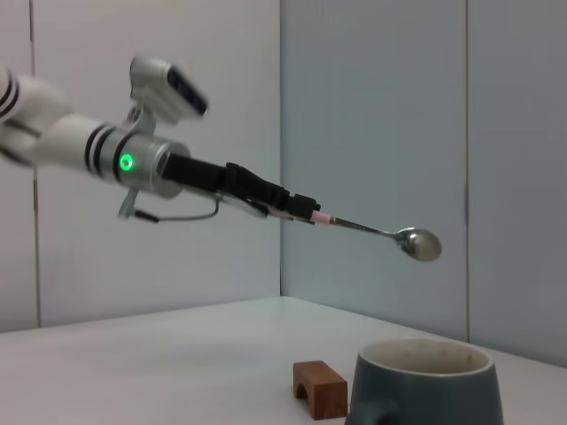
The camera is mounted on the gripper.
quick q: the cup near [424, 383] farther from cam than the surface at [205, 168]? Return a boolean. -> false
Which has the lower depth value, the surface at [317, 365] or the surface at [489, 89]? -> the surface at [317, 365]
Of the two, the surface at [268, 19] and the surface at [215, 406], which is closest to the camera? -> the surface at [215, 406]
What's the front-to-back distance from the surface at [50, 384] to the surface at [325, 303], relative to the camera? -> 0.387 meters
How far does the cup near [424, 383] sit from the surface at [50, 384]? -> 0.408 meters
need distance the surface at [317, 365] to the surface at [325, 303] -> 0.436 meters
